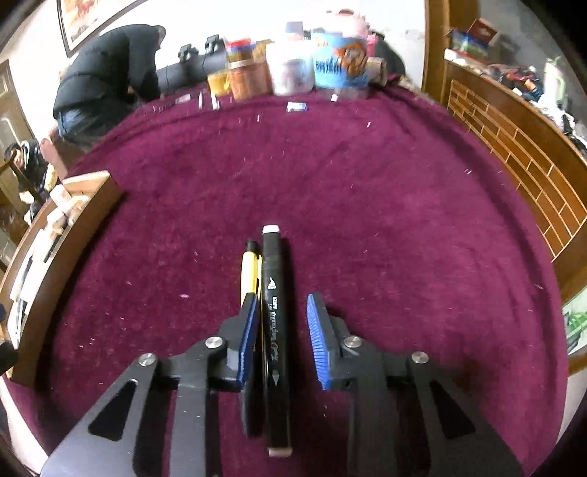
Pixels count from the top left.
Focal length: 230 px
Which is the closer of the two, the point at <266, 98> or the point at <384, 300>? -> the point at <384, 300>
Which is the closer of the two, the point at <290, 151> or the point at <346, 317>? -> the point at <346, 317>
Which is the closer of the two, the point at <124, 367> or the point at <409, 192>? -> the point at <124, 367>
Could you work out the distance between the point at <409, 192> and the point at <384, 300>? -> 11.4 centimeters
